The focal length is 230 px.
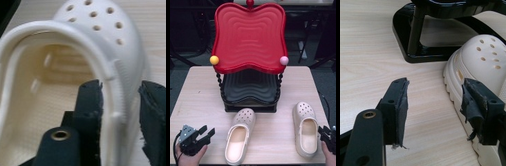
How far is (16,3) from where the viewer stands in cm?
35.5

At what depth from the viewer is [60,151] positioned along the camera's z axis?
6.4cm

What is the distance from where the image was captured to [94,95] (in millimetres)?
90

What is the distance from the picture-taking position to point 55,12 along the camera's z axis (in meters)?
0.340

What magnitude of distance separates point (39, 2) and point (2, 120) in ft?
0.790

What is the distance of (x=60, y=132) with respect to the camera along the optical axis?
7.3 centimetres

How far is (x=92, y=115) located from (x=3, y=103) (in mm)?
118

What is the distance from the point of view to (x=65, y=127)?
7.5cm

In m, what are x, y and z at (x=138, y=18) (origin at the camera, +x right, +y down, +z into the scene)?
(0.075, -0.087, 0.307)

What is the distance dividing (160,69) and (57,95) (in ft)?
0.377

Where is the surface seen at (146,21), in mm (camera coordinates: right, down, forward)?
(85, -82, 301)

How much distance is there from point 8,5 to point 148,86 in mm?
298

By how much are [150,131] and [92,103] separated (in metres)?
0.024

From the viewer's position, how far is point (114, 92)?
0.122m

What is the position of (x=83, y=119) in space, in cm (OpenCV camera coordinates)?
(0.0, 1.2, 7.5)

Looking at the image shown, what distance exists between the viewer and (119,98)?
4.74 inches

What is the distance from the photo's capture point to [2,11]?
1.090 feet
